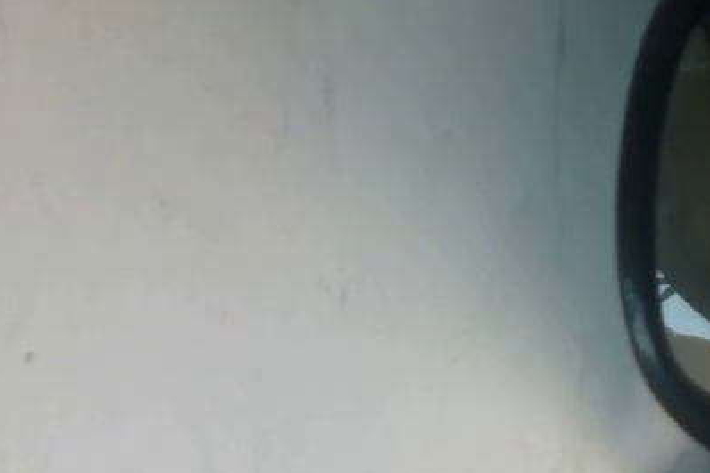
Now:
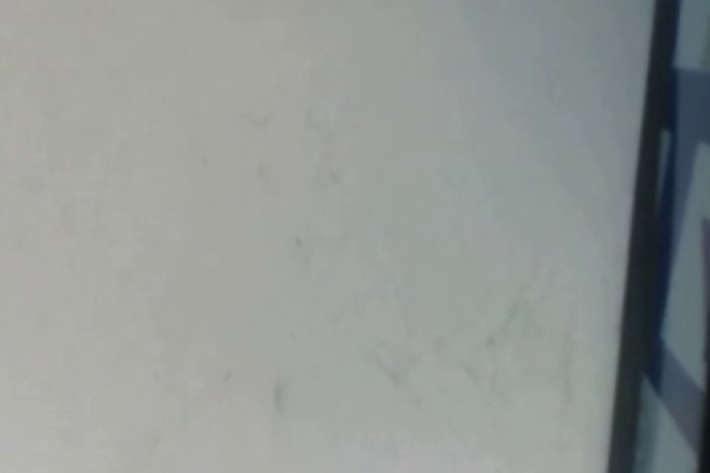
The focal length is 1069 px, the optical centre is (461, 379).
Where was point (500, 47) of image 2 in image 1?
out of view
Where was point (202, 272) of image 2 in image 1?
out of view
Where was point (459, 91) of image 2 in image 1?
out of view
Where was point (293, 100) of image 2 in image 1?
out of view
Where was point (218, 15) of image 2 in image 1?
out of view
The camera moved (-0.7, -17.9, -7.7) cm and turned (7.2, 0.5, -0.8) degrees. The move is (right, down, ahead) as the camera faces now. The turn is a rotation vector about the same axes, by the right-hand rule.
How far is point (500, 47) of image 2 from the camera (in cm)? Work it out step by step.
Match in image 1: out of view, so can't triangulate
Estimated depth ≈ 13.8 cm
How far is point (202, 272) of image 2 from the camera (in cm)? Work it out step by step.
Match in image 1: out of view, so can't triangulate
Estimated depth ≈ 14.6 cm
